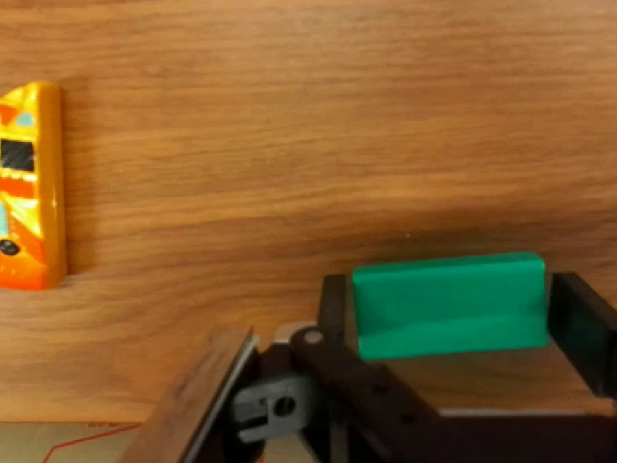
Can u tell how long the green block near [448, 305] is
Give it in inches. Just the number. 2.3
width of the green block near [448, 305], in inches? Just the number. 1.2
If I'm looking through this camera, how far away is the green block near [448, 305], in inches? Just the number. 6.2
